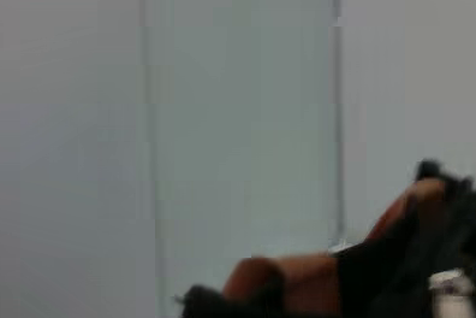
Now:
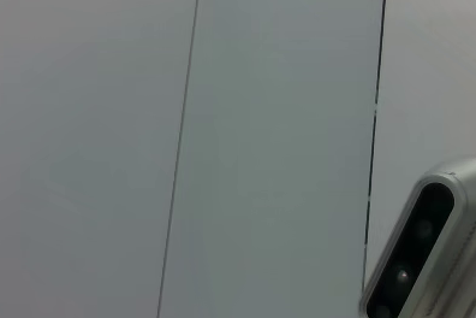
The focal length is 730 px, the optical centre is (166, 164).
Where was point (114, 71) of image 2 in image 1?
out of view
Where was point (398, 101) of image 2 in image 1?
out of view
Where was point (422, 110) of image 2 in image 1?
out of view
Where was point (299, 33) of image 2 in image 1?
out of view
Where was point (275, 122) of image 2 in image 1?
out of view
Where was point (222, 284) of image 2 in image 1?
[201, 37]
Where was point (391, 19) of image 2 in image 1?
out of view
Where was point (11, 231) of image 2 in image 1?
out of view
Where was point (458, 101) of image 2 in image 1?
out of view
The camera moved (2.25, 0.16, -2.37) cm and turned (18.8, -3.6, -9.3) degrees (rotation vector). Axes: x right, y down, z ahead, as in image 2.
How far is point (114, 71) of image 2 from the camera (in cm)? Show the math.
In image 1: out of view, so can't triangulate
Depth by eye ~ 60.4 cm
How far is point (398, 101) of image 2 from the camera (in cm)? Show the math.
In image 1: out of view, so can't triangulate
Depth by eye ~ 89.9 cm
